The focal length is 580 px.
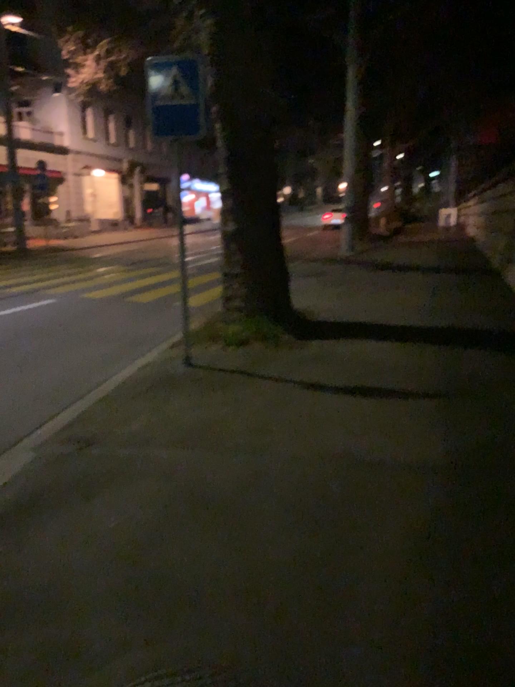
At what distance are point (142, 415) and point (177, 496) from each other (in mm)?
1488

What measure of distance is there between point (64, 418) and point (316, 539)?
267 centimetres

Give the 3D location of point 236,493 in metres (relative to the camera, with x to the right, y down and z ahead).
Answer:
(-0.12, 0.90, 3.29)

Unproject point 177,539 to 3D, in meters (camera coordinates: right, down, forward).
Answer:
(-0.39, 1.01, 2.85)

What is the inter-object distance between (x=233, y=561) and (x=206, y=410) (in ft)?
7.00

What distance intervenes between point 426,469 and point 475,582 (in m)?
1.07

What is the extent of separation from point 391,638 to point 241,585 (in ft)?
2.18

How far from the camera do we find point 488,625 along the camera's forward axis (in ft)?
7.17

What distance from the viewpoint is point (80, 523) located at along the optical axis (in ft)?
9.97

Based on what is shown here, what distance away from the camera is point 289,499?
3.20 meters

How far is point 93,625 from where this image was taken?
7.48ft

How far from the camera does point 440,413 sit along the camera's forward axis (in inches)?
173

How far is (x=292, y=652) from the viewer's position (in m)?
2.09

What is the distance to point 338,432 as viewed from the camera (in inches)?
164

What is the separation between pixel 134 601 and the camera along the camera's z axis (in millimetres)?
2412

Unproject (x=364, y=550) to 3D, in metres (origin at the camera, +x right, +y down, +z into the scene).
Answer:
(0.51, 1.00, 2.70)

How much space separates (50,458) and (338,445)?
6.41 ft

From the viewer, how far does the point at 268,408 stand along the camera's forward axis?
475 centimetres
